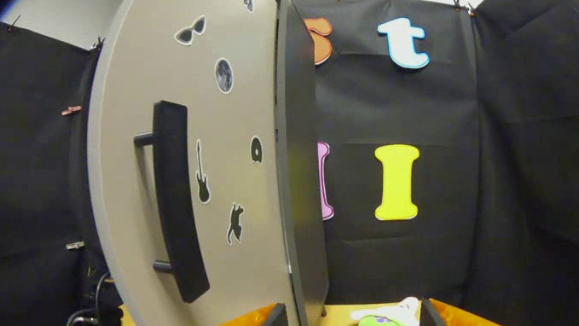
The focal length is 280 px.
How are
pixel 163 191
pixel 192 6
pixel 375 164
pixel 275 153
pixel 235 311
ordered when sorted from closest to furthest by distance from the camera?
pixel 163 191 → pixel 192 6 → pixel 235 311 → pixel 275 153 → pixel 375 164

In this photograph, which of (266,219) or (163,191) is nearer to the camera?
(163,191)

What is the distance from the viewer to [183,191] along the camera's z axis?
0.547 feet

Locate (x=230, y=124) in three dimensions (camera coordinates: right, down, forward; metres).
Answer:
(-0.068, -0.050, 0.304)

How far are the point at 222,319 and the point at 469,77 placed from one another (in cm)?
111.2

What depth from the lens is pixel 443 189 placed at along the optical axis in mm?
870

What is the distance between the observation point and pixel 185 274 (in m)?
0.150

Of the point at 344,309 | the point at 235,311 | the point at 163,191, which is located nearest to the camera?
the point at 163,191

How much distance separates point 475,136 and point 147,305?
107.3cm

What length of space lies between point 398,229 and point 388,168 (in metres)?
0.263

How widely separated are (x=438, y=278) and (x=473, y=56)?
1.044m

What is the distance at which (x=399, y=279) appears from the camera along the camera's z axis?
90.5 centimetres

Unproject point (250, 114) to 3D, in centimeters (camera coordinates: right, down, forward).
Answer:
(-5.4, -7.3, 36.0)

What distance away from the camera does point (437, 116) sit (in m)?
0.865

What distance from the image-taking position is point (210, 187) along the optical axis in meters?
0.253

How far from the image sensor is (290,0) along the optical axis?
1.562ft

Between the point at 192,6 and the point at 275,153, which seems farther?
the point at 275,153

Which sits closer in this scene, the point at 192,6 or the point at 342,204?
the point at 192,6

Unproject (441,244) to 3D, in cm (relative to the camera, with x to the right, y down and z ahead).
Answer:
(57.2, 35.5, 87.8)

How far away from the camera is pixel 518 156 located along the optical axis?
609 millimetres

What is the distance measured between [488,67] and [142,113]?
1.049m

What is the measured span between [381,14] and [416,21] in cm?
14.6

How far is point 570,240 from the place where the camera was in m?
0.370
